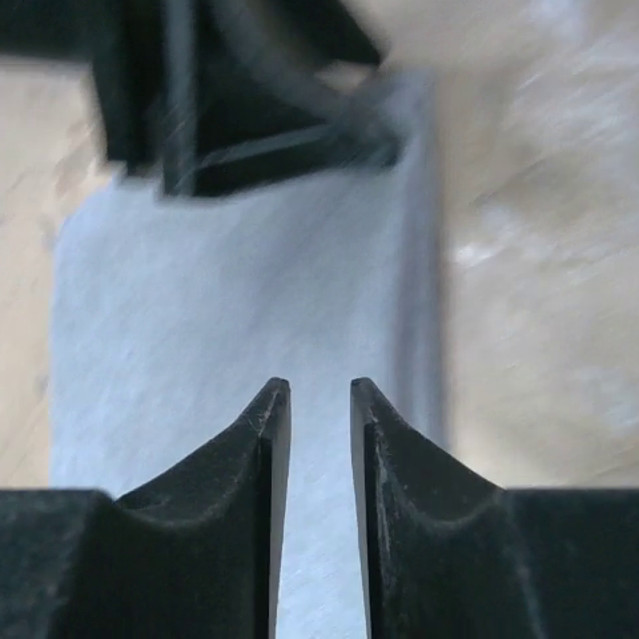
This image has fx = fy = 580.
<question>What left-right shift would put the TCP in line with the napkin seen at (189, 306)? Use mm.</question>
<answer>From here, 66 millimeters to the left.</answer>
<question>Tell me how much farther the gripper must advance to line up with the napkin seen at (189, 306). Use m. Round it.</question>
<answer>Still 0.11 meters.</answer>
